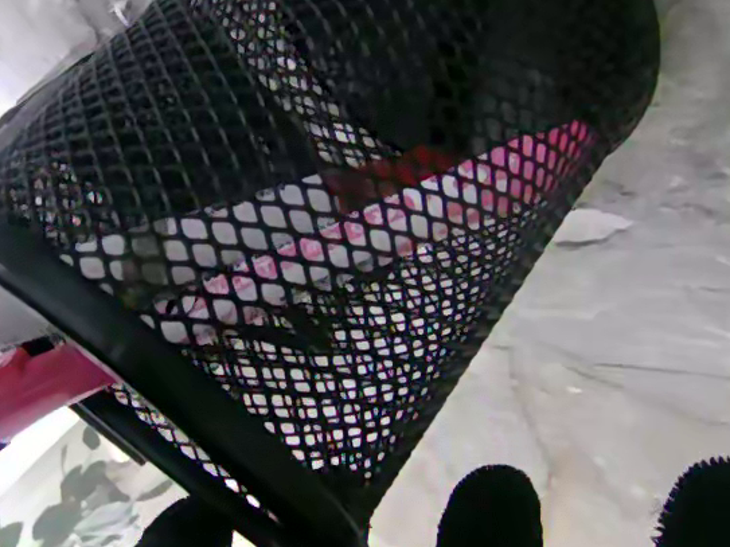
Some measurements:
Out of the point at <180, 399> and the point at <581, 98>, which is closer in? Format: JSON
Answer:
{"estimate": "point at <180, 399>"}
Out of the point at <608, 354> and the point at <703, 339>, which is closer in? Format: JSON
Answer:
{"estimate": "point at <703, 339>"}
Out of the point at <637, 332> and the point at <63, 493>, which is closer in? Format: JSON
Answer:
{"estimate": "point at <637, 332>"}
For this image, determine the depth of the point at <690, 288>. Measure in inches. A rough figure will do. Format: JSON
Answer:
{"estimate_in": 7}
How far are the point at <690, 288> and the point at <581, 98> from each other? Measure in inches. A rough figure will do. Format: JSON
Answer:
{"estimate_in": 3}
